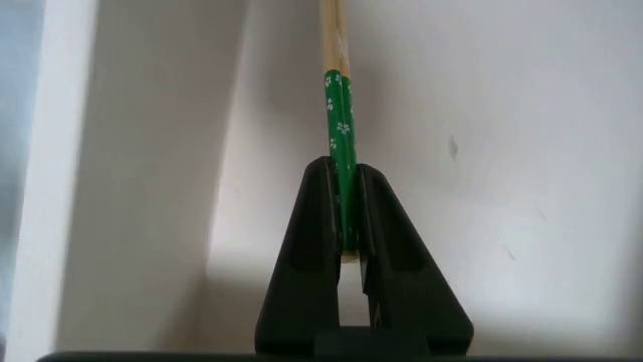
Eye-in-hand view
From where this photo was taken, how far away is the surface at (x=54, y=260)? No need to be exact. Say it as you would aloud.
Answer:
sixteen centimetres
